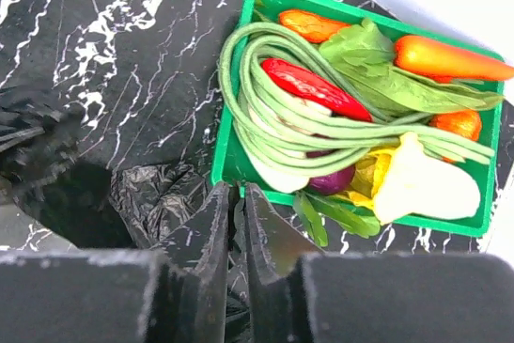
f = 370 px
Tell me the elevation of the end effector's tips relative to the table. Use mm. 301 millimeters
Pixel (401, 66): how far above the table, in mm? 66 millimeters
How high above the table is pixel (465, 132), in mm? 73 millimeters
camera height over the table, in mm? 447 millimeters
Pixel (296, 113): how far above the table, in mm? 96 millimeters
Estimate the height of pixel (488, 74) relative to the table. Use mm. 80 millimeters
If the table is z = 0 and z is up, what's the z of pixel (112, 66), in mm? 0 millimeters
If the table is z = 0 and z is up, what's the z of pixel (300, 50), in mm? 46 millimeters
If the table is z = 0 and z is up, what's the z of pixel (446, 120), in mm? 64 millimeters
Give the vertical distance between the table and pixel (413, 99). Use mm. 73 millimeters
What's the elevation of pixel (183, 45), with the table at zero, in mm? 0 millimeters
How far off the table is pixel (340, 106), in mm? 75 millimeters
